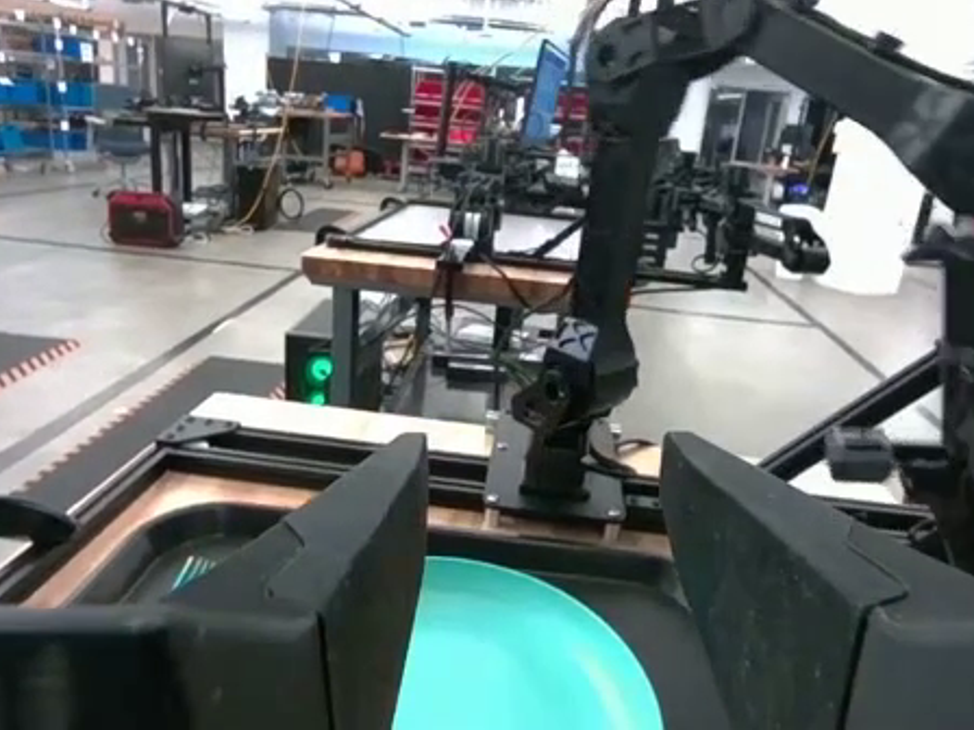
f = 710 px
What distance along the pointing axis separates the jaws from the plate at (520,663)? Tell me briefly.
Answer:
25.9 cm forward.
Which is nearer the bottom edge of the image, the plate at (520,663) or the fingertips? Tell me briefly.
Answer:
The plate at (520,663) is nearer the bottom of the image than the fingertips.
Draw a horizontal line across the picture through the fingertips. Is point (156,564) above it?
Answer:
No.
